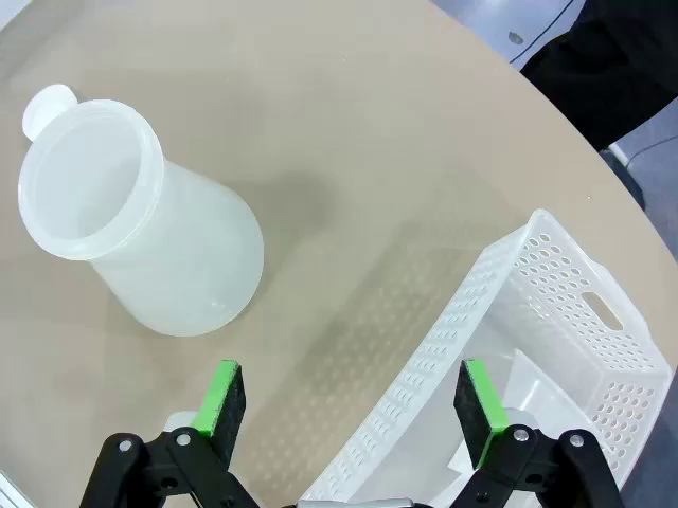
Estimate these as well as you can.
Seen from the camera, the cap at (49, 105) lies at a depth of 23.3 cm.
The point at (566, 207) is more remote from the camera than the point at (27, 372) by 9.8 cm.
The distance between the lens and the point at (552, 232) is 22.4 cm.
In camera coordinates, the point at (589, 23) has a depth of 52.8 cm.
